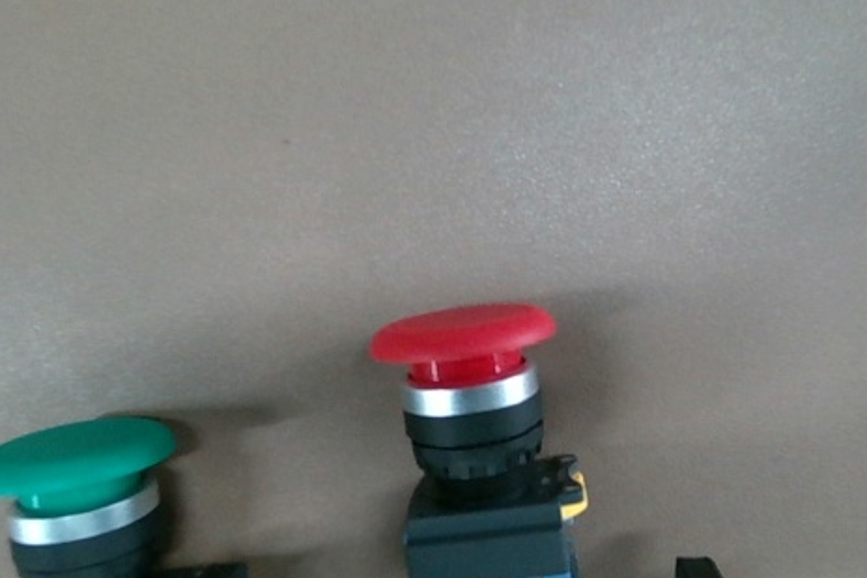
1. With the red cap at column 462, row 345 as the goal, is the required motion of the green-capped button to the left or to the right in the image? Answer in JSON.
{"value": "right"}
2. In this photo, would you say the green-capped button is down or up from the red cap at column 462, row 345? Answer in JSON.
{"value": "down"}
